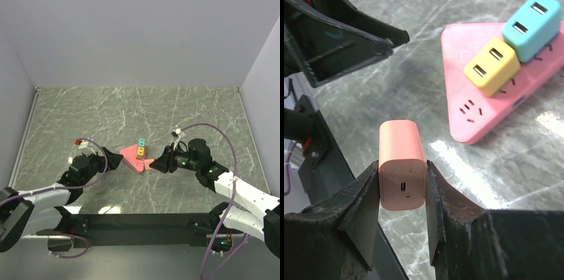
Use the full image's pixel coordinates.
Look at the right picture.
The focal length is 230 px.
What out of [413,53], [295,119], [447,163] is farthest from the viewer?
[295,119]

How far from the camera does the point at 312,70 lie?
8.49 inches

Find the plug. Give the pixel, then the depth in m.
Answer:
(402, 157), 0.122 m

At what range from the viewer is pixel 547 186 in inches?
8.65

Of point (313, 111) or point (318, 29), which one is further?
point (313, 111)

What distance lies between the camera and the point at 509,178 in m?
0.24

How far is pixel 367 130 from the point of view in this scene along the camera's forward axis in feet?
1.27

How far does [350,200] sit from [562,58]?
0.22 meters

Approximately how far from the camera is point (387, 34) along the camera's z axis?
28.8cm

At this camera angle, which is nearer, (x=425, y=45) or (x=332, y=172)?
(x=425, y=45)

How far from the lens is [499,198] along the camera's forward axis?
0.24 meters

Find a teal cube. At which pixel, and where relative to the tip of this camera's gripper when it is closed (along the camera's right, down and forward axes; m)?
(532, 20), offset (0.097, -0.109, 0.029)

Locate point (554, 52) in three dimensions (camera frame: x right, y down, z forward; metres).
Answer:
(0.117, -0.079, 0.211)

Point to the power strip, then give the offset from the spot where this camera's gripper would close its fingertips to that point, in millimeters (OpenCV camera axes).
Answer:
(453, 64), offset (47, -101, 106)

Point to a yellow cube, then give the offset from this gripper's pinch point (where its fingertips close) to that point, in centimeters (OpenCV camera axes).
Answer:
(492, 67), offset (6.9, -7.7, 4.2)

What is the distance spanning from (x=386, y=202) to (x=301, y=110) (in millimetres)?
526

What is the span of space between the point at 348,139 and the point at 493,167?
268 millimetres

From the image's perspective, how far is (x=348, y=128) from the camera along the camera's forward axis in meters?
0.42

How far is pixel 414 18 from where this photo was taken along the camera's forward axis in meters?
0.37

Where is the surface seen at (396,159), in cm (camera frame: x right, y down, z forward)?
(-1.5, 1.0, 12.1)
